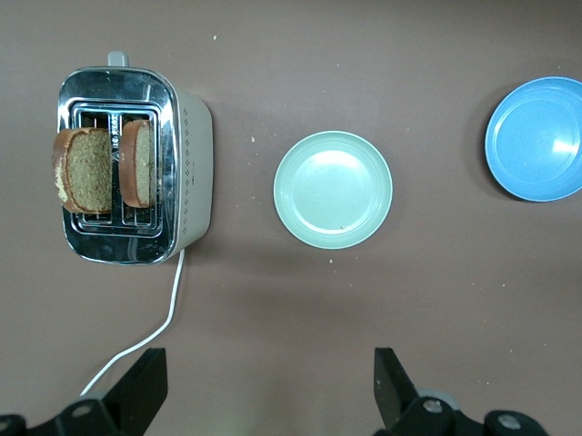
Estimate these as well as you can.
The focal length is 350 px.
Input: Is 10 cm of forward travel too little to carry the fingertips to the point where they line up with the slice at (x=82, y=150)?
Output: Yes
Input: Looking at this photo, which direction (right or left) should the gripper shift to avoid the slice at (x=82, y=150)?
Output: right
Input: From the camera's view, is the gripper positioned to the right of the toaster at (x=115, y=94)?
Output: Yes
